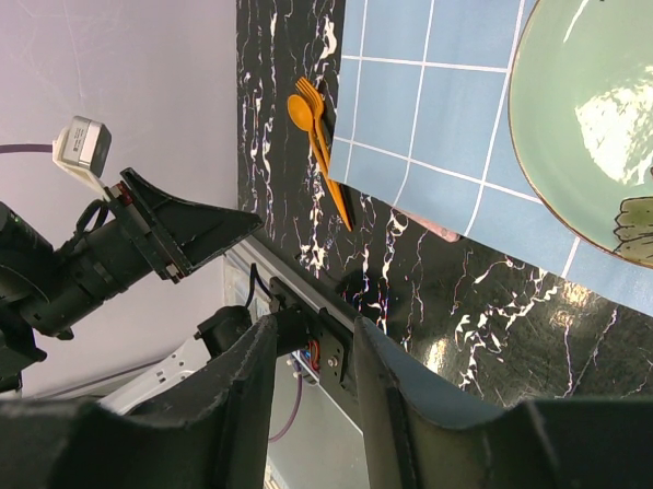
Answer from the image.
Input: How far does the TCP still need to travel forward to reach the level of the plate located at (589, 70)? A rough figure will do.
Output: 7 inches
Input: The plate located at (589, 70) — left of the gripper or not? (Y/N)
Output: N
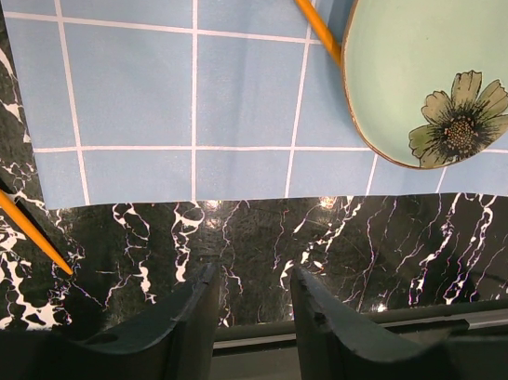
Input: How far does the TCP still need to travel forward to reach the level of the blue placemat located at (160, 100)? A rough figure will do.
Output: 6 inches
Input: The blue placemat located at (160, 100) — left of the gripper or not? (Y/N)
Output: Y
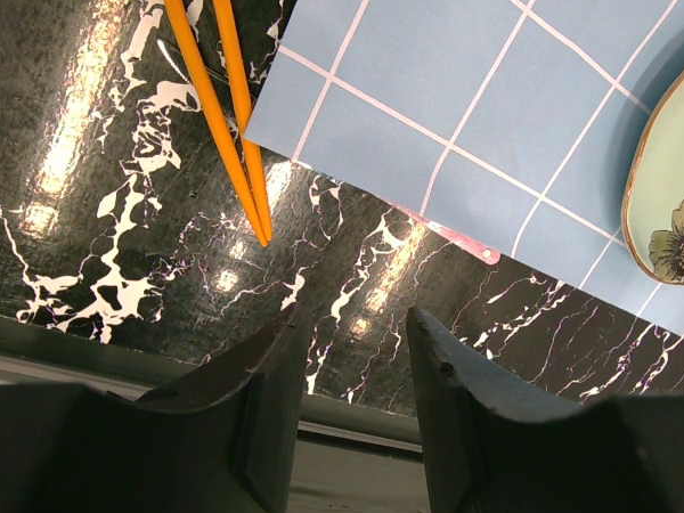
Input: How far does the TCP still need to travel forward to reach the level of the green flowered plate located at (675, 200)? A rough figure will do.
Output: 6 inches
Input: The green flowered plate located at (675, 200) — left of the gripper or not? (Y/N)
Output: N
